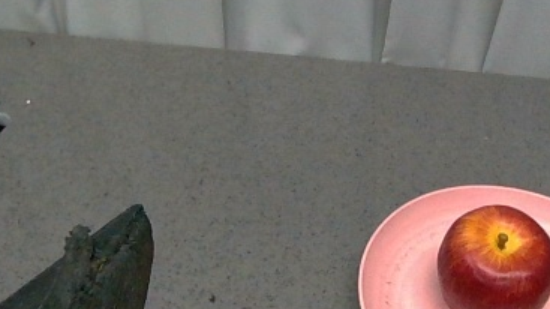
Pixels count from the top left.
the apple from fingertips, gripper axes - 8.9 cm to the right / 20.9 cm down / 20.6 cm forward
